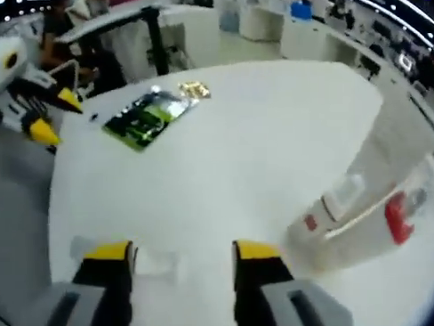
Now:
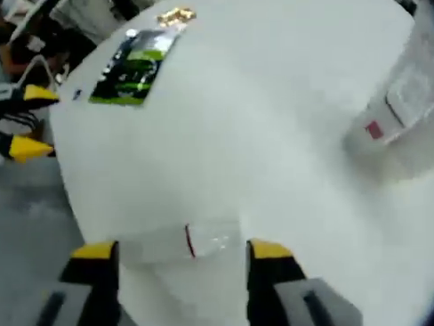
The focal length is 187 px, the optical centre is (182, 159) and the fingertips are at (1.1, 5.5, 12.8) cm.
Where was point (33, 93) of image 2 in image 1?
[65, 96]
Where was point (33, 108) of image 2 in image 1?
[56, 105]
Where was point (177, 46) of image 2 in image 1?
[186, 116]
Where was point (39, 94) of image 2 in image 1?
[69, 99]
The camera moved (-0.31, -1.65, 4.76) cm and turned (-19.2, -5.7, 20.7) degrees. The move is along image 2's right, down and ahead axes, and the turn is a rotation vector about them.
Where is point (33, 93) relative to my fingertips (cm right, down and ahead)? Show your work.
Same point in image 1: (65, 96)
Lens distortion: too large to triangulate
Depth ≈ 15.6 cm
Right of the camera ≈ -17.5 cm
Down from the camera ≈ -7.7 cm
Offset = (right, down, depth) - fingertips = (-17.5, -7.7, 15.6) - (1.1, 5.5, 12.8) = (-18.6, -13.2, 2.8) cm
Would closing now pinch that exact spot? no
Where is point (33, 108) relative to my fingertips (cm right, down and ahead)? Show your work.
Same point in image 1: (56, 105)
Lens distortion: too large to triangulate
Depth ≈ 16.9 cm
Right of the camera ≈ -18.4 cm
Down from the camera ≈ -6.4 cm
Offset = (right, down, depth) - fingertips = (-18.4, -6.4, 16.9) - (1.1, 5.5, 12.8) = (-19.5, -11.9, 4.1) cm
Would closing now pinch that exact spot? no
